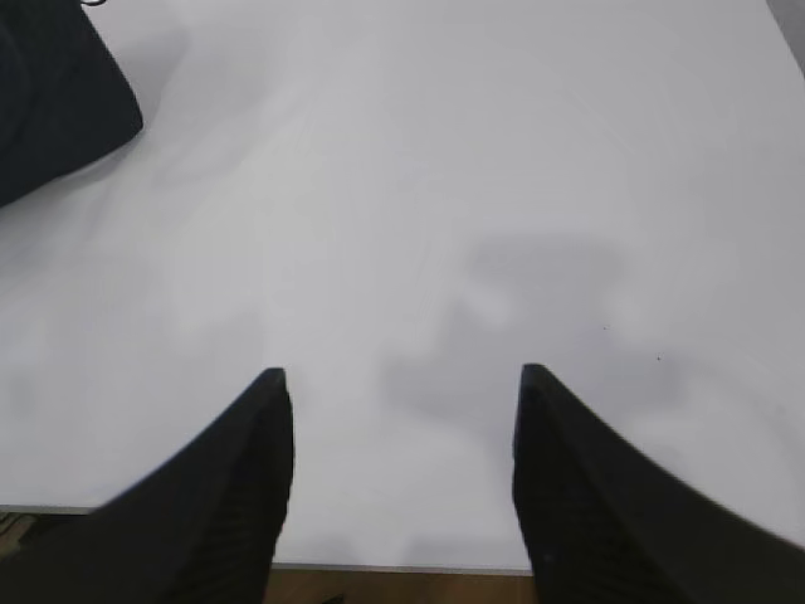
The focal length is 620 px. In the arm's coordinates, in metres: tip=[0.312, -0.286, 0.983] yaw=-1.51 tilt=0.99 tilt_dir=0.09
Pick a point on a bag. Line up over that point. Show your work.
Bag: at (68, 103)
Where the gripper would land: (420, 573)
Gap right in the picture: about -0.243 m
Gap up in the picture: about 0.310 m
Picture right, in the arm's axes = (cos(yaw), sin(yaw)) = (cos(-1.51), sin(-1.51)) = (0.061, -0.998)
Picture up, in the arm's axes = (-sin(yaw), cos(yaw)) = (0.998, 0.061)
Move = gap right * picture right + gap up * picture up = -0.243 * (0.061, -0.998) + 0.310 * (0.998, 0.061) = (0.295, 0.261) m
New position = tip + move = (0.312, -0.286) + (0.295, 0.261) = (0.607, -0.025) m
Distance to move = sqrt(0.295^2 + 0.261^2) = 0.394 m
Already lined up (within 0.02 m)? 0.394 >= 0.02, so no
